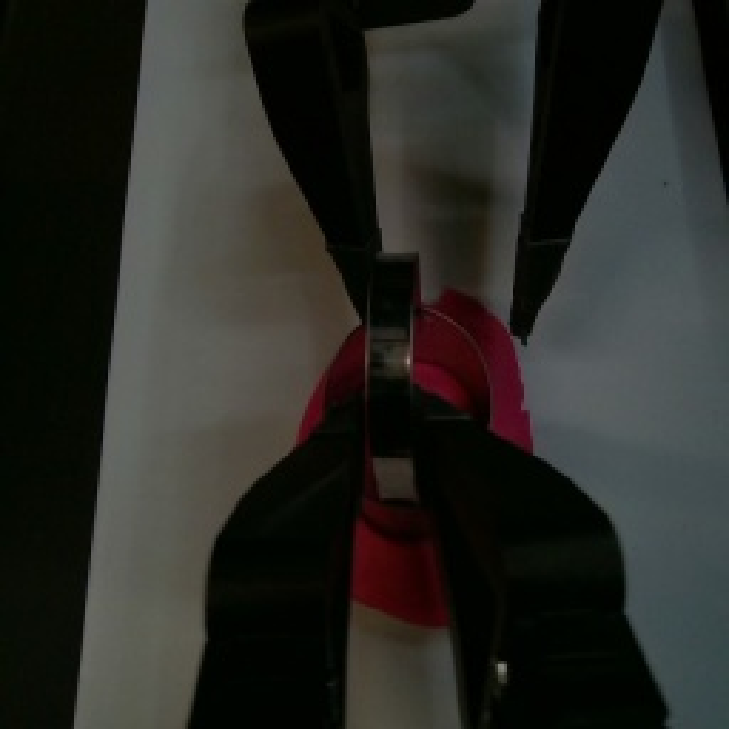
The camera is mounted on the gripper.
How far into the scene is the spot at (326, 465), counting from the camera in inches? Round it. Just the number. -> 4
Tell me the distance from the camera to the spot at (582, 570). Answer in inches. Round it. Just the number. -> 3
How far is the spot at (551, 559) from where the picture was taken in inches? Round it. Just the number. -> 3
How far away from the viewer does the spot at (548, 474) sit in inches? Round it. Just the number. -> 3
For this image, is the spot at (499, 559) less than 2 in away from the camera? (yes/no) -> no
How far back from the lens is the spot at (553, 548) in inches? Round it. Just the number. -> 3
How far from the spot at (613, 619) is the spot at (548, 474) in inches? Round it. Just the number. -> 1
